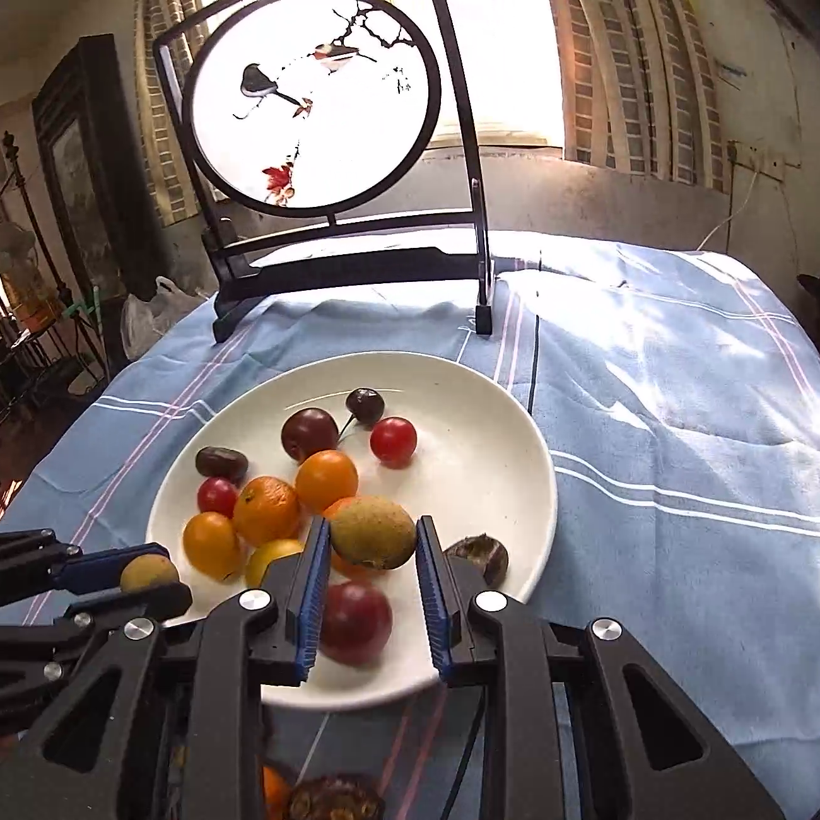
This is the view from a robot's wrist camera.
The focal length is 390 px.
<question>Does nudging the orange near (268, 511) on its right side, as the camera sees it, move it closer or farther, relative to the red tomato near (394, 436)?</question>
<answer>farther</answer>
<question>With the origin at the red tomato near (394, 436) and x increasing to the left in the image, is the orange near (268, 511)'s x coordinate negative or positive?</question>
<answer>positive</answer>
